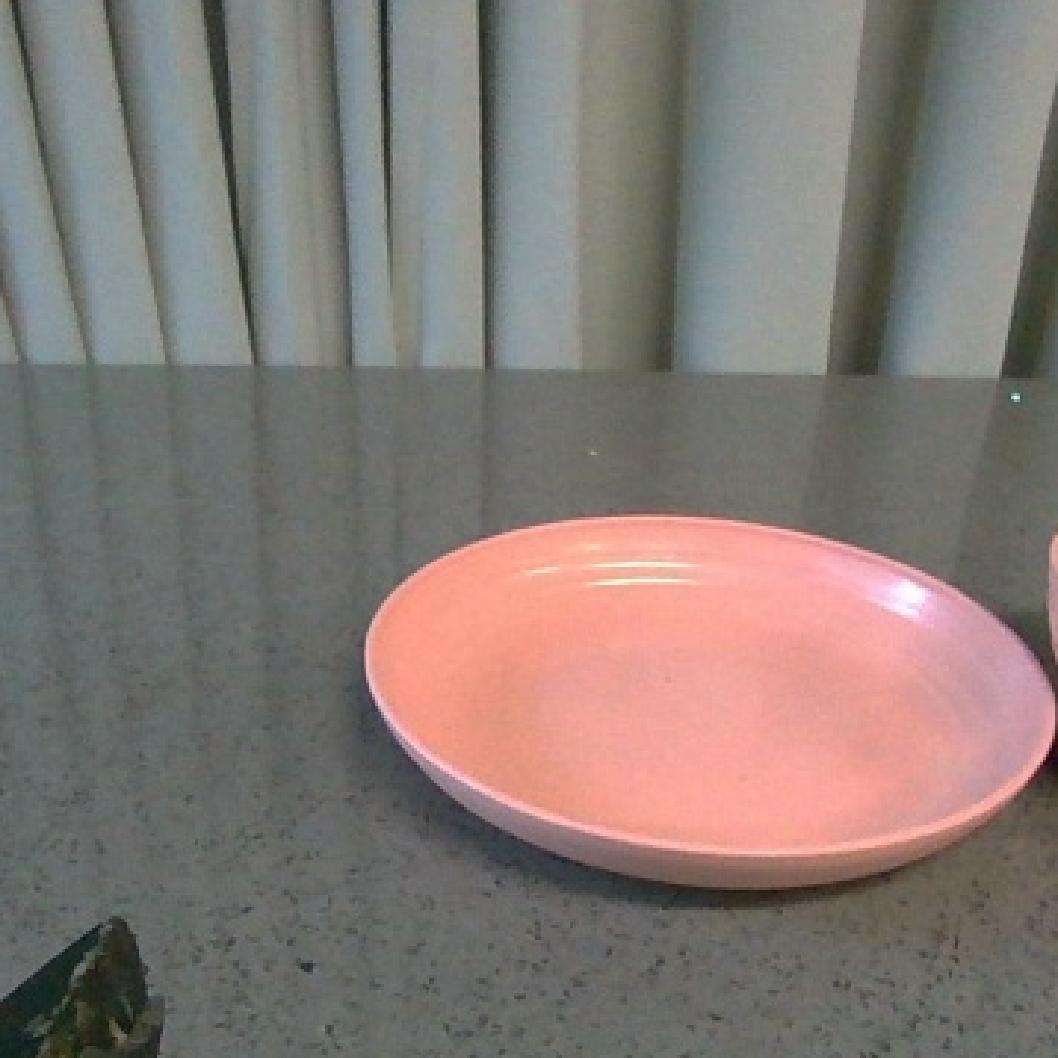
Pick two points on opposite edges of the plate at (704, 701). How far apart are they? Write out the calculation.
Physical span ~ 18.6 cm
Edge pixels: (376, 701), (1053, 701)
Span in the image = 1053 - 376 = 677 px
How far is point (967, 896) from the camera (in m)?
0.295
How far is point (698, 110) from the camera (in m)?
0.668
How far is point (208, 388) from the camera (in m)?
0.676
